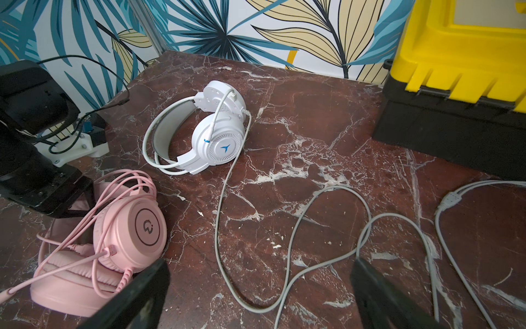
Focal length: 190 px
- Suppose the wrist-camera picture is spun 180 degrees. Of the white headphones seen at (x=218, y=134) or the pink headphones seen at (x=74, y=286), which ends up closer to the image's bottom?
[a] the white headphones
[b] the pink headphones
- a
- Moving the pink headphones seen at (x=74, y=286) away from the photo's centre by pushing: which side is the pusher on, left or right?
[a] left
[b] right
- b
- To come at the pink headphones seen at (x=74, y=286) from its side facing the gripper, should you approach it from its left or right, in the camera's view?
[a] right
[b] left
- a
